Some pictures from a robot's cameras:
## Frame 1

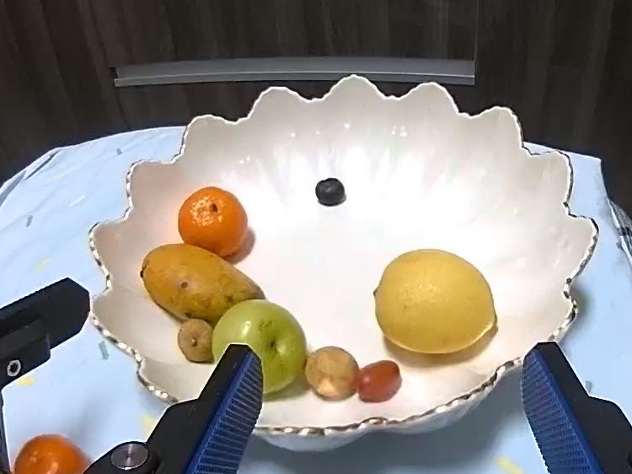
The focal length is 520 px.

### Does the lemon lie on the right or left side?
right

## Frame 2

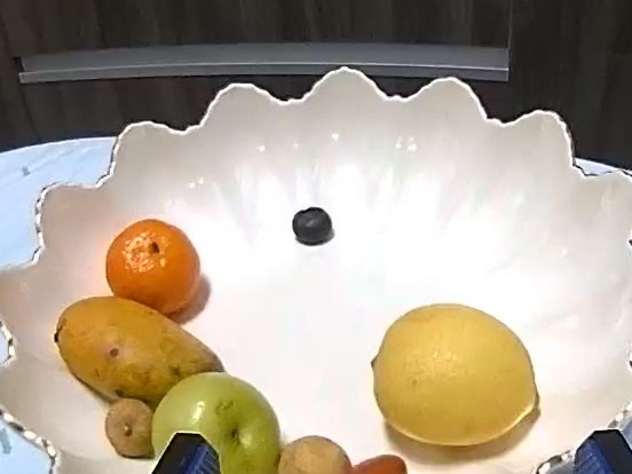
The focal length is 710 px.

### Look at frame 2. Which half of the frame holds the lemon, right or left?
right

